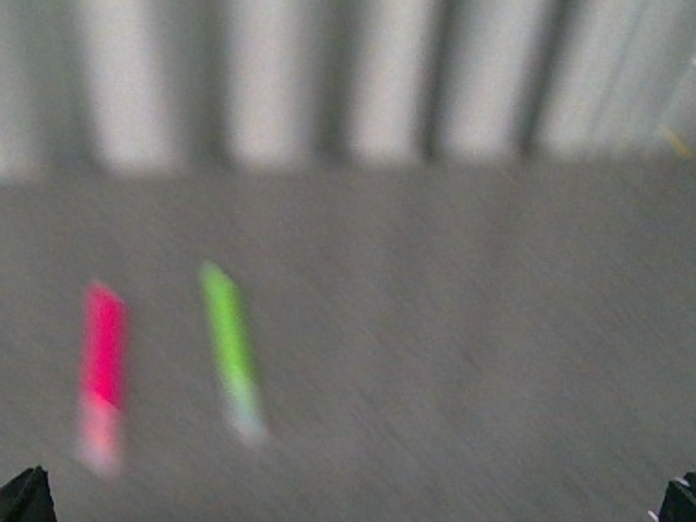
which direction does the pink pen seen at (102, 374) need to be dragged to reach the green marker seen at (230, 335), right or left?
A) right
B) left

A

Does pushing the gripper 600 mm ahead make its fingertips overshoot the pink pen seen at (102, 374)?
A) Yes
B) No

A

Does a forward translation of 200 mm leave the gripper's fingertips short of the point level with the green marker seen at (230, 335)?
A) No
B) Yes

B

